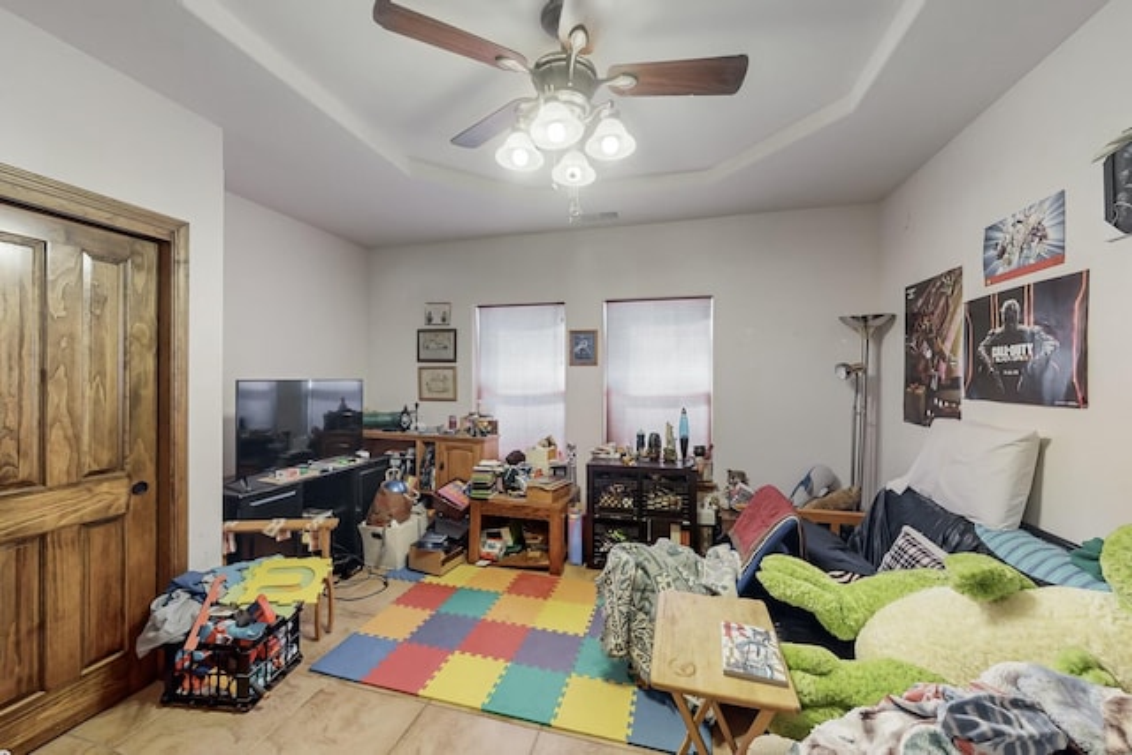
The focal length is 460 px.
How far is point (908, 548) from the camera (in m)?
1.88
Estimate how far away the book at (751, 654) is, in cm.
137.2
